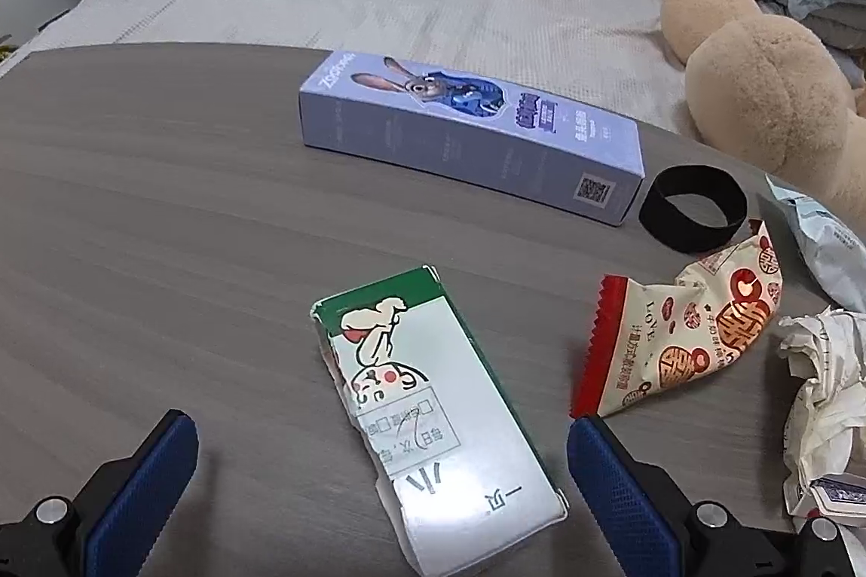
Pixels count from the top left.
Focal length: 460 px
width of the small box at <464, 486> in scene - 36 mm
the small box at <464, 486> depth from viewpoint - 99 mm
